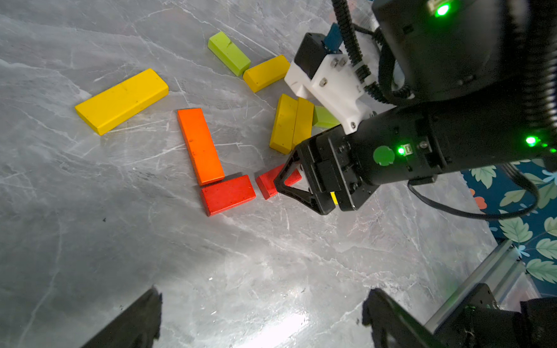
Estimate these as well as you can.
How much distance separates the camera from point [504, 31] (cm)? 9.9 cm
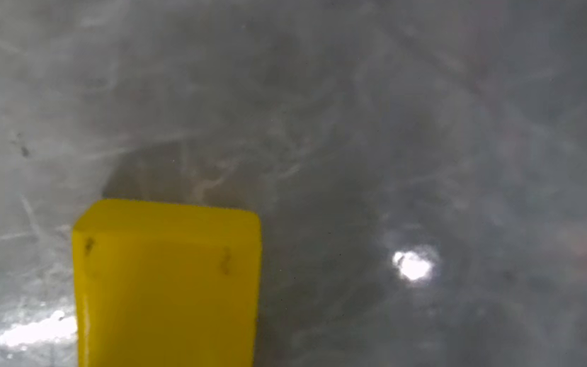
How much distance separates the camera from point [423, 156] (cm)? 8.6 cm
